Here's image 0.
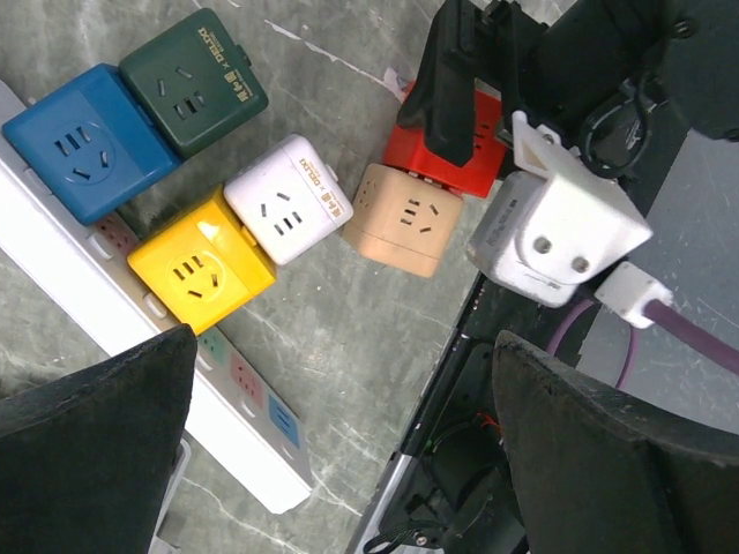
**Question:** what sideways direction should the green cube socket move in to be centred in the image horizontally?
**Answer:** Right

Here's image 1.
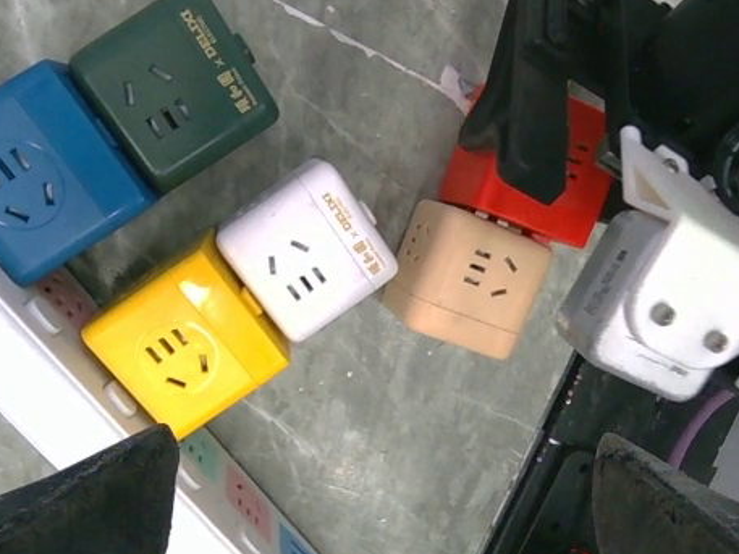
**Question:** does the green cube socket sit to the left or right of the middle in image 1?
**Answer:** Left

